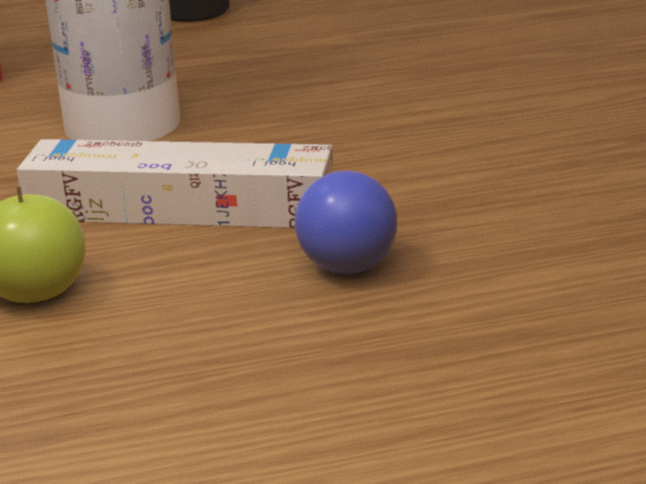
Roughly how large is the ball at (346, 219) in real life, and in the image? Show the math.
True span ≈ 5.9 cm
Opposite edges: (346, 171), (346, 273)
Span in the image = 273 - 171 = 102 px
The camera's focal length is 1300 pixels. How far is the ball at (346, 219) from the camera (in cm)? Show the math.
Distance = focal length × true span / span in the image = 1300 × 5.9 / 102 = 75.2 cm
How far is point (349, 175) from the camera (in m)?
0.75
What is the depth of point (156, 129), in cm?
95.9
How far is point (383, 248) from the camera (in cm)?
75.0
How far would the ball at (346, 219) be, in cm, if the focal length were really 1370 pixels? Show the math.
Distance = focal length × true span / span in the image = 1370 × 5.9 / 102 = 79.2 cm
